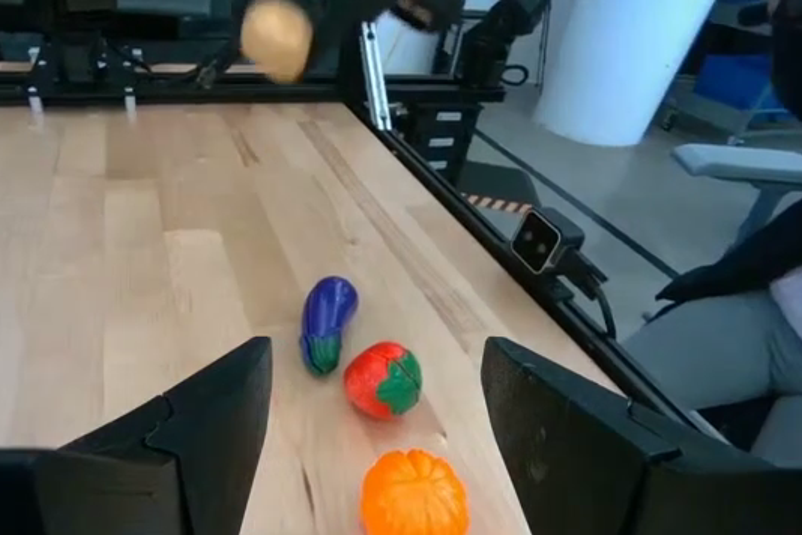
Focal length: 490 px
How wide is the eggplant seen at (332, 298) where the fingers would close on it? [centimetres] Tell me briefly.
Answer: The estimated width of the eggplant seen at (332, 298) is 3.0 cm.
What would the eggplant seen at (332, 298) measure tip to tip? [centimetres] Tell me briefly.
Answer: From one end to the other, the eggplant seen at (332, 298) is roughly 6.8 cm.
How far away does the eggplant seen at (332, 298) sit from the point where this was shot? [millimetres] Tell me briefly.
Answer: The eggplant seen at (332, 298) appears at a camera distance of 328 mm.
